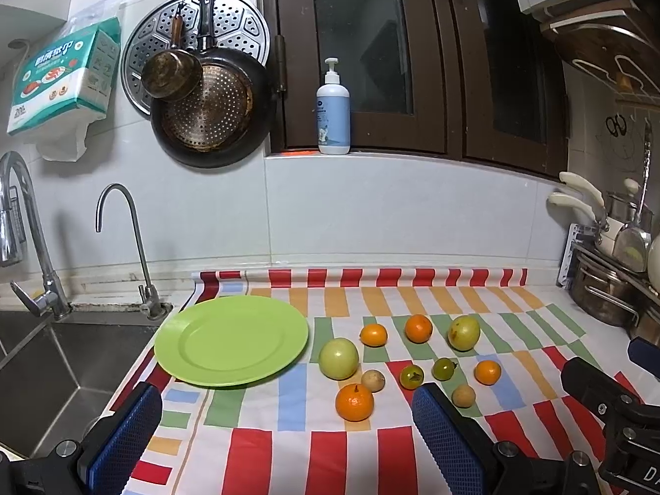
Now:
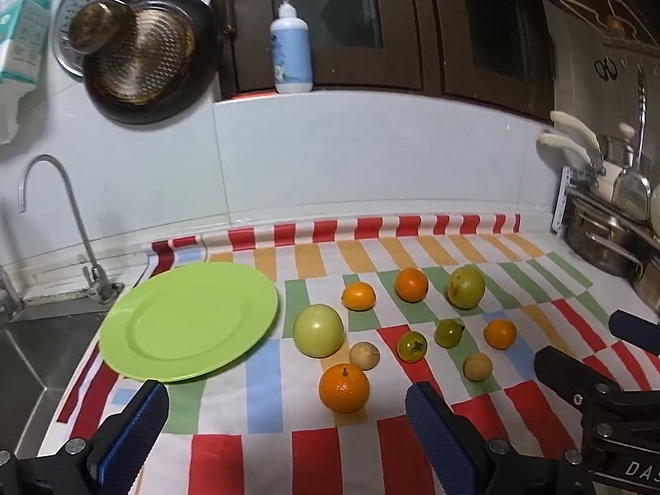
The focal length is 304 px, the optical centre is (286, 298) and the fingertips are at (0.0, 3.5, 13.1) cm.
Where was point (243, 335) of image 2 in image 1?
[278, 357]
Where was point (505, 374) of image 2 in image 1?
[487, 404]
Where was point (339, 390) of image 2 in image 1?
[351, 402]
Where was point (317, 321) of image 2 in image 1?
[339, 350]
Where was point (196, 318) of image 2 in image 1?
[238, 340]
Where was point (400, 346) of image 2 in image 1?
[402, 376]
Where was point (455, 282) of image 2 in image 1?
[455, 328]
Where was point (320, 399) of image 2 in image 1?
[335, 409]
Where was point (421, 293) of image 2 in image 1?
[425, 336]
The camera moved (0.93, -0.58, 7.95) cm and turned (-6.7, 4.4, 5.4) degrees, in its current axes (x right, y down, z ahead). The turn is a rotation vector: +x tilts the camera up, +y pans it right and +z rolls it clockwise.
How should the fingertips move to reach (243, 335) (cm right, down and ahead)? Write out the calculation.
Same point in image 1: (278, 357)
Lens distortion: small
Corrected for the turn = (278, 357) rotated by (6.7, -4.4, -5.4) degrees = (259, 323)
Parallax in x = 259 - 243 = 16 px
Pixels from centre = 259 - 286 = -27 px
Depth = (focal length · move right - pixels from centre · move ahead) / parallax = (304 · 0.93 - (-27) · 7.95) / 16 = (282.72 - (-214.65)) / 16 = 497.37 / 16 = 31.1 cm
Right of the camera = (x - centre x) · depth / focal length = (243 - 286) · 31.1 / 304 = -4.4 cm
Down from the camera = (y - centre y) · depth / focal length = (335 - 298) · 31.1 / 304 = 3.8 cm
Offset = (right, down, depth) - fingertips = (-4.4, 3.8, 31.1) - (0.0, 3.5, 13.1) = (-4.4, 0.3, 18.0) cm
Would closing now pinch that exact spot? no
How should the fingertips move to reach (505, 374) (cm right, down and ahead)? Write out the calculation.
Same point in image 1: (487, 404)
Lens distortion: large, but it mostly cancels out here
Corrected for the turn = (487, 404) rotated by (6.7, -4.4, -5.4) degrees = (457, 345)
Parallax in x = 457 - 505 = -48 px
Pixels from centre = 457 - 286 = 171 px
Depth = (focal length · move right - pixels from centre · move ahead) / parallax = (304 · 0.93 - 171 · 7.95) / (-48) = (282.72 - 1359.45) / (-48) = -1076.73 / (-48) = 22.4 cm
Right of the camera ≈ 20.5 cm
Down from the camera ≈ 7.1 cm
Offset = (right, down, depth) - fingertips = (20.5, 7.1, 22.4) - (0.0, 3.5, 13.1) = (20.5, 3.6, 9.3) cm
Would closing now pinch that exact spot? no
